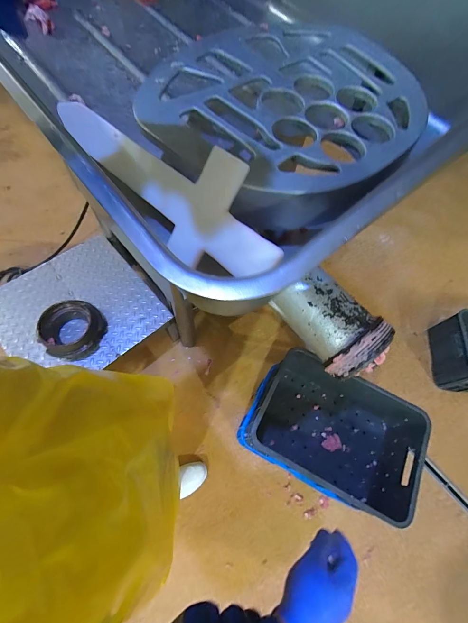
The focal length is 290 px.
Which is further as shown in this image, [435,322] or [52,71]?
[435,322]

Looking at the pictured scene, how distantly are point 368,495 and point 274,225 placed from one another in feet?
3.480

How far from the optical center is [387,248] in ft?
6.013

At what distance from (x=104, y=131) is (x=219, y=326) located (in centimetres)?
115.4

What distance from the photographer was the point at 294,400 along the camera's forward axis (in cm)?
115.2

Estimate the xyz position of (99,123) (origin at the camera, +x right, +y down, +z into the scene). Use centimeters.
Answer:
(-19.7, -27.7, 42.1)

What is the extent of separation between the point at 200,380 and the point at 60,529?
123.3 centimetres

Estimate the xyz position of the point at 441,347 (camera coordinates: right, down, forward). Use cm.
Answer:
(105.0, 18.4, 145.2)

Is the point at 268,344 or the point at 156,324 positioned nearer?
the point at 156,324

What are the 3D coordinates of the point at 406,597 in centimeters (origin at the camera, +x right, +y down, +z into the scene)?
(66.3, 109.9, 110.3)

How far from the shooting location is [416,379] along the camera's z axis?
148.3cm

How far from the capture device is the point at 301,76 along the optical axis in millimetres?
441

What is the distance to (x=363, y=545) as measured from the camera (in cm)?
115.6

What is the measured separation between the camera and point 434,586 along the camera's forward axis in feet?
3.688

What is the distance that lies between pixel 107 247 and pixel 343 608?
145.7cm

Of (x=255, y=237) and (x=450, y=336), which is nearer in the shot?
(x=255, y=237)

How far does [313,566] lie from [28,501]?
14.38 inches

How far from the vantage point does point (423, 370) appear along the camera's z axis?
1.514 m

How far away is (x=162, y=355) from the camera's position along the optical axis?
1445 mm

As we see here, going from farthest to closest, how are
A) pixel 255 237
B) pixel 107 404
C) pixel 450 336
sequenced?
pixel 450 336 > pixel 107 404 > pixel 255 237

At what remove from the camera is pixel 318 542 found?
41.4 cm

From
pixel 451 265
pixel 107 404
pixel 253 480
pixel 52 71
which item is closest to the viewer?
pixel 107 404

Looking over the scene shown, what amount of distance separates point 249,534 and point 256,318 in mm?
941
